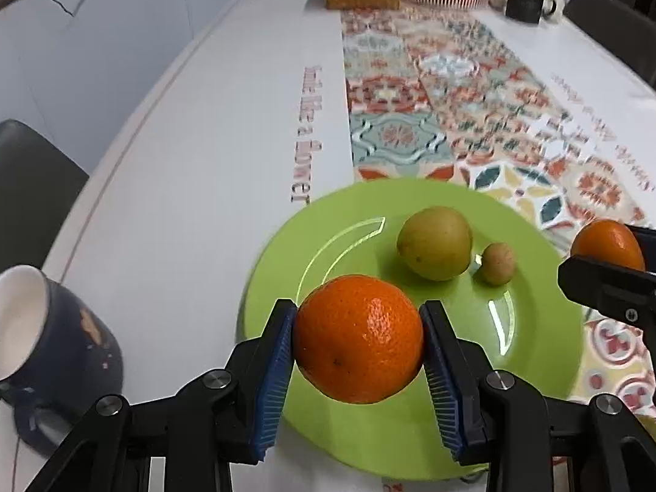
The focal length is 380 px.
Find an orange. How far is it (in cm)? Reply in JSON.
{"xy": [356, 327], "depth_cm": 8.8}
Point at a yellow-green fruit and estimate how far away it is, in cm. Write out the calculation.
Position in the image: (434, 242)
Edge pixels: (417, 213), (456, 275)
Size in the image = sqrt((456 - 417)^2 + (275 - 213)^2) = 73 px
Actual size ≈ 4.7 cm
Depth = focal length * actual size / size in the image = 380 * 4.7 / 73 = 24.5 cm
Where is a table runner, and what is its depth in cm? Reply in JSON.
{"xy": [445, 102], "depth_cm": 42.9}
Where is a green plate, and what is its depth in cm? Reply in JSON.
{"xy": [529, 329], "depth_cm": 21.8}
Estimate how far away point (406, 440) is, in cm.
16.9
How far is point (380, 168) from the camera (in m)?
0.34
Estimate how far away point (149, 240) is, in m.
0.28
